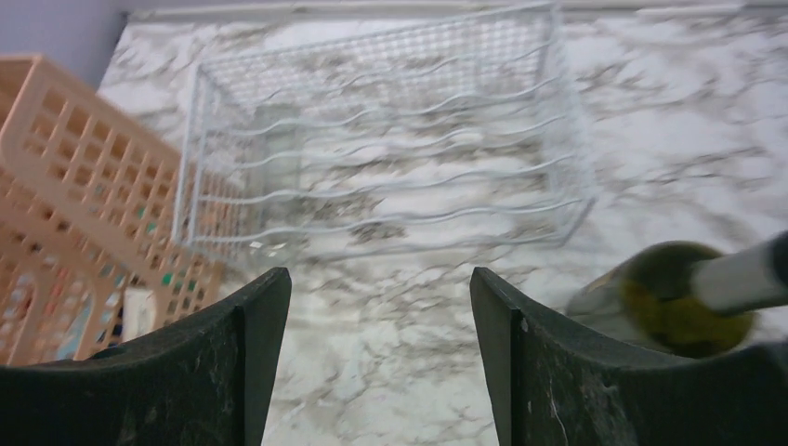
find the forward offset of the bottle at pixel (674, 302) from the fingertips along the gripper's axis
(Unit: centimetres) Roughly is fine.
About 3 cm.

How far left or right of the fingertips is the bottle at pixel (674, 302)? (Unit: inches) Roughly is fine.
6 in to the right, more or less.

